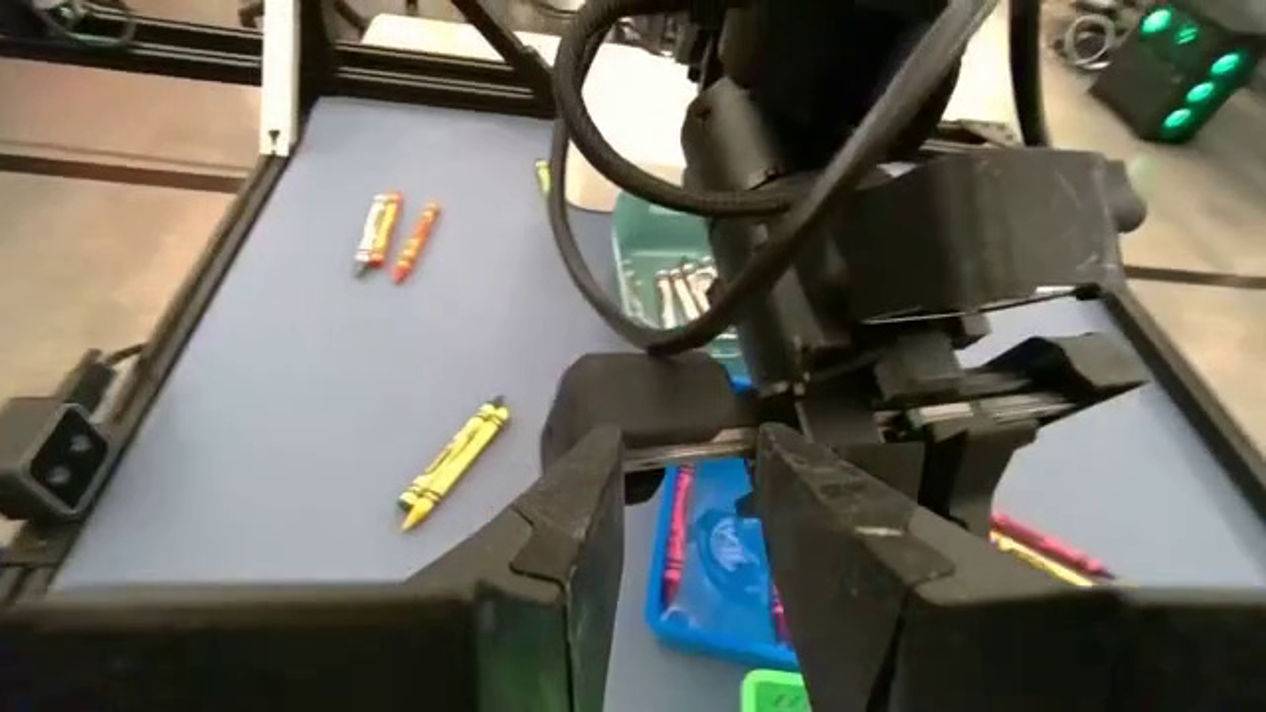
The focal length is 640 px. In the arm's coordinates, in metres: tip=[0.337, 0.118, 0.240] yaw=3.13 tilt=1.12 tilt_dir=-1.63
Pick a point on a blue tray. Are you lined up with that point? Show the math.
Blue tray: pixel (723, 574)
Where the gripper would land if it went straight down: below the image
Error right in the image ≈ 0.068 m
Error up in the image ≈ 0.092 m
Image right, in the arm's axes = (cos(yaw), sin(yaw)) = (cos(3.13), sin(3.13)) = (-1.000, 0.012)
Image up, in the arm's axes = (-sin(yaw), cos(yaw)) = (-0.012, -1.000)
Move = error right × image right + error up × image up = 0.068 × (-1.000, 0.012) + 0.092 × (-0.012, -1.000) = (-0.069, -0.091) m
Target = tip + move = (0.337, 0.118) + (-0.069, -0.091) = (0.268, 0.027) m
Length of the move = √((-0.069)² + (-0.091)²) = 0.114 m
Lined up (within 0.02 m)? 0.114 ≥ 0.02, so no
